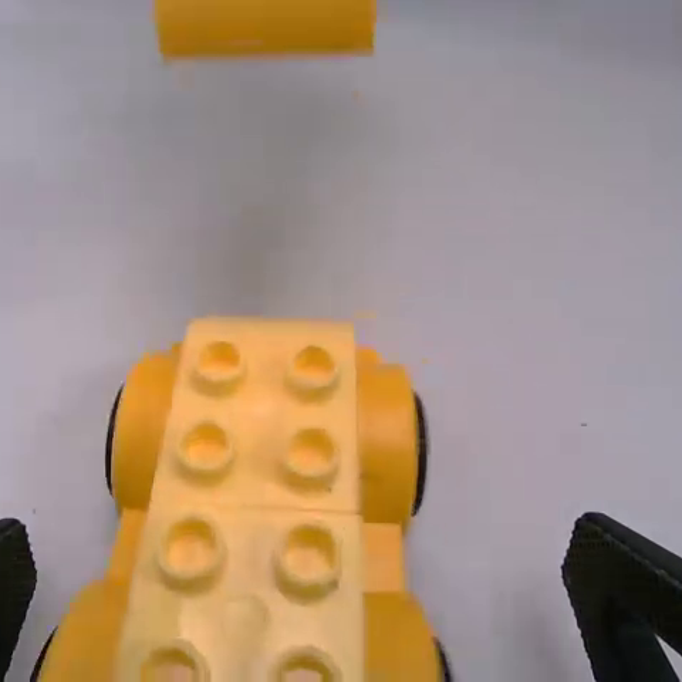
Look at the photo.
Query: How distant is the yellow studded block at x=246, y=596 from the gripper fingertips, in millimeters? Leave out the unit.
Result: 21
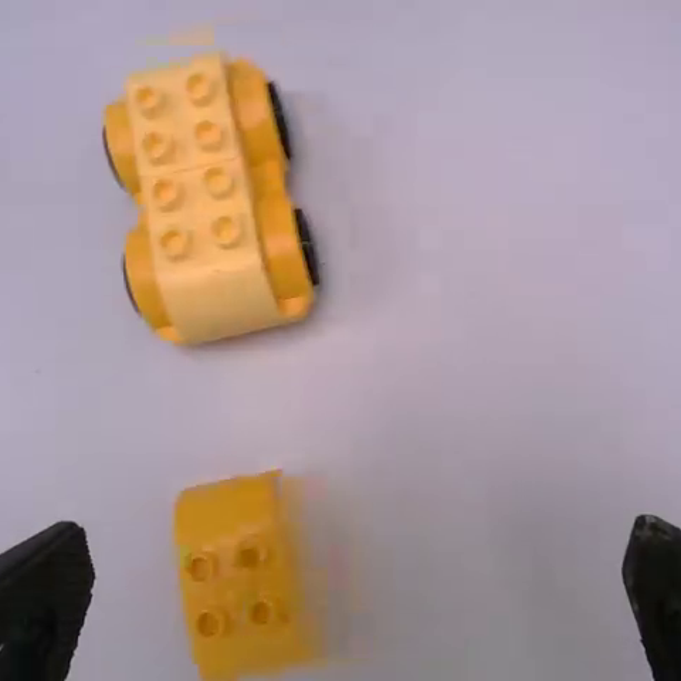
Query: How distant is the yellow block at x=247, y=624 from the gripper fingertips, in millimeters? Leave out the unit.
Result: 87
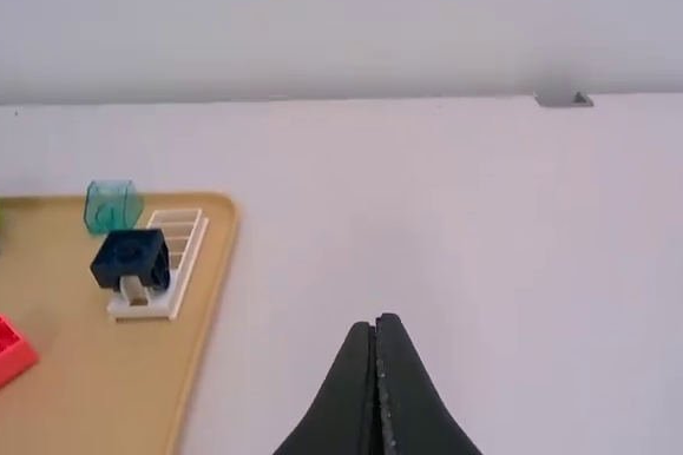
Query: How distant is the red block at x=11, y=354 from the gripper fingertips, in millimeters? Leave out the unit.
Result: 272
